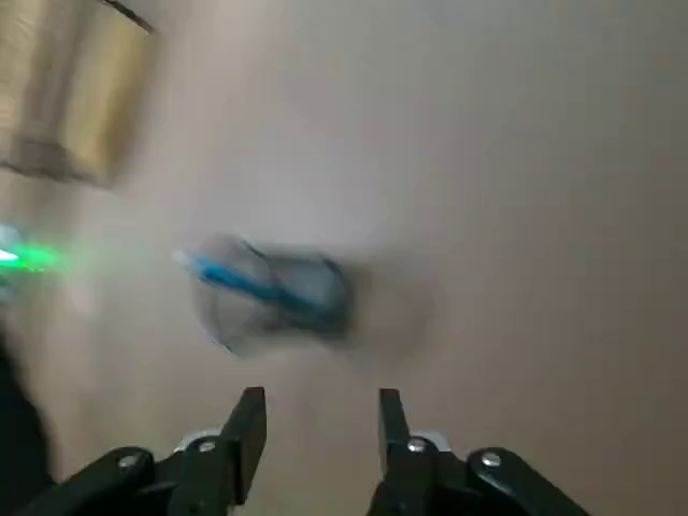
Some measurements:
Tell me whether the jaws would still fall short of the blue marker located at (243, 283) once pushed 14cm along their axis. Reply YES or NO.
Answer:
YES.
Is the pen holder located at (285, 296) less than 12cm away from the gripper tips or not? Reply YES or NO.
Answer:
NO.
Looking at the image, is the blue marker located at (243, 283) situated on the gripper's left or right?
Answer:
Left.
